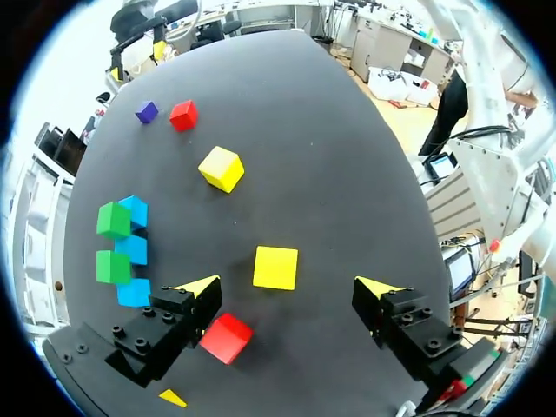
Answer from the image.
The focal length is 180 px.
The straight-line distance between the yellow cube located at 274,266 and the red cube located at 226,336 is 7.0 centimetres.
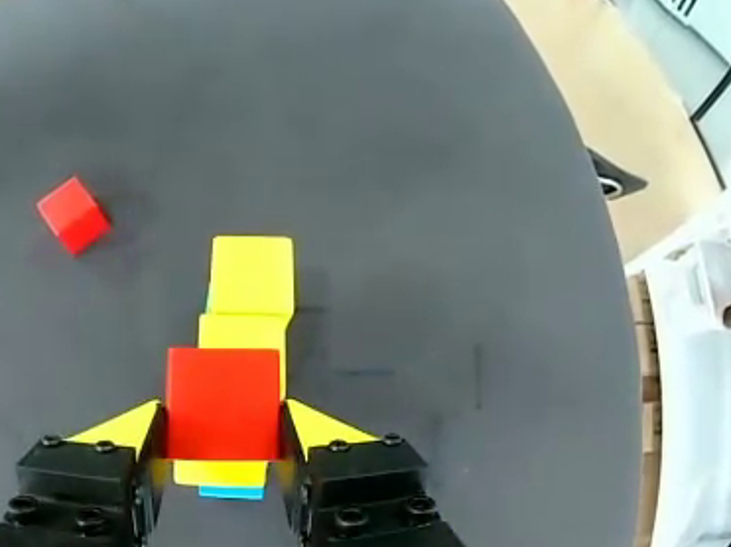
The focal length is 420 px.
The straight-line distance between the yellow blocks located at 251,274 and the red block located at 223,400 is 6.8 centimetres.
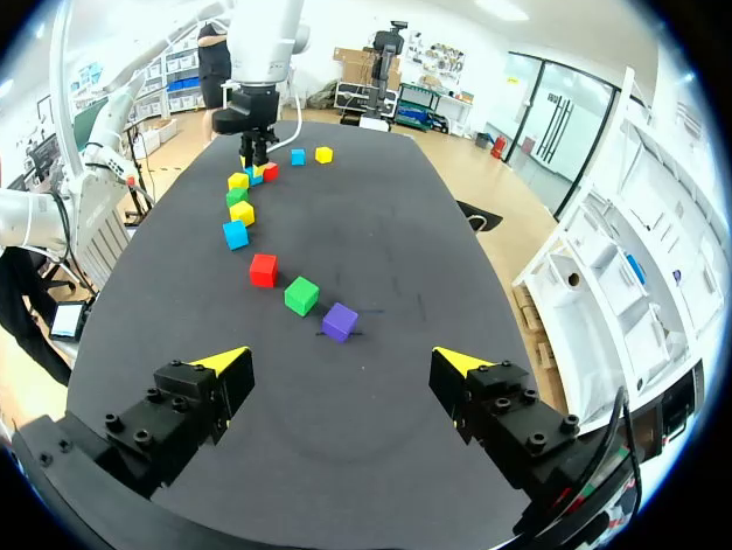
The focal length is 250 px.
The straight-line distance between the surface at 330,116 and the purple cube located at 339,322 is 378.4 centimetres.
